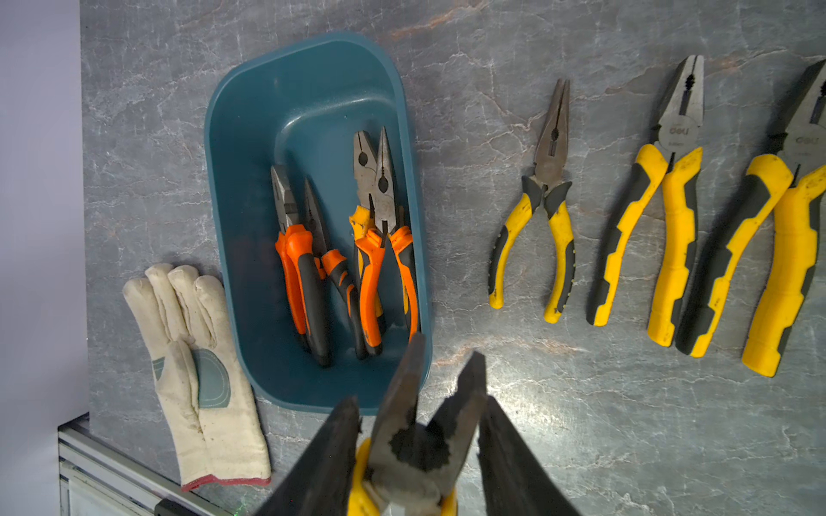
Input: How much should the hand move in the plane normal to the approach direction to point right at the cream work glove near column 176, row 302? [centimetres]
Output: 26.8 centimetres to the left, 10.4 centimetres down
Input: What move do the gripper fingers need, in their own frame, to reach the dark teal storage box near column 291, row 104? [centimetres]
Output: 11.0 centimetres to the left, 8.1 centimetres up, 21.4 centimetres forward
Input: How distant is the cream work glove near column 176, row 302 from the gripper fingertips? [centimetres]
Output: 35.0 centimetres
